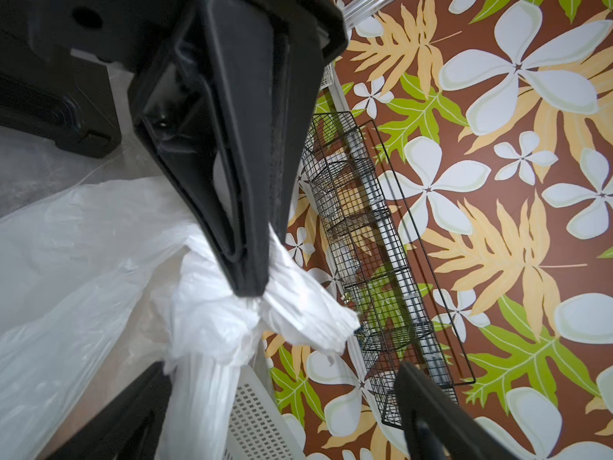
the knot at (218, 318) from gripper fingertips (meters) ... 0.033
